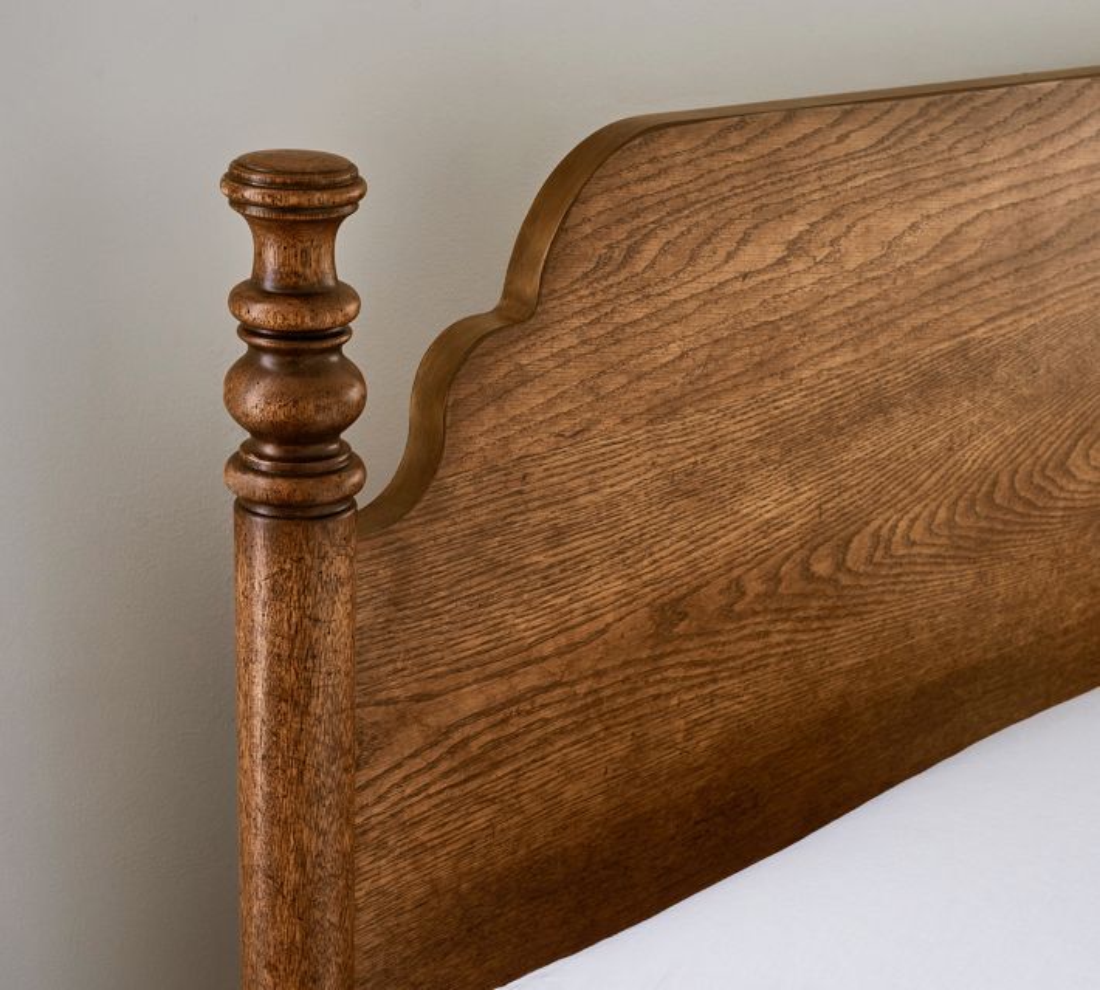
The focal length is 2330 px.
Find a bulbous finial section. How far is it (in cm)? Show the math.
Location: (293, 336)
Edges: (293, 151), (296, 516)
Size in pixels = √((296 - 293)² + (516 - 151)²) = 365 px
Actual size ≈ 18.9 cm
Distance from the camera = focal length · actual size / size in pixels = 2330 · 18.9 / 365 = 120.6 cm
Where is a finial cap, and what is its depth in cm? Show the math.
Location: (293, 183)
Edges: (222, 180), (366, 186)
Size in pixels = √((366 - 222)² + (186 - 180)²) = 144 px
Actual size ≈ 7.3 cm
Distance from the camera = focal length · actual size / size in pixels = 2330 · 7.3 / 144 = 118.1 cm
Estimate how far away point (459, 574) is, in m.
1.361
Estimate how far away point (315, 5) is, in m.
1.455
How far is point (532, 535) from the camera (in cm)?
139.6
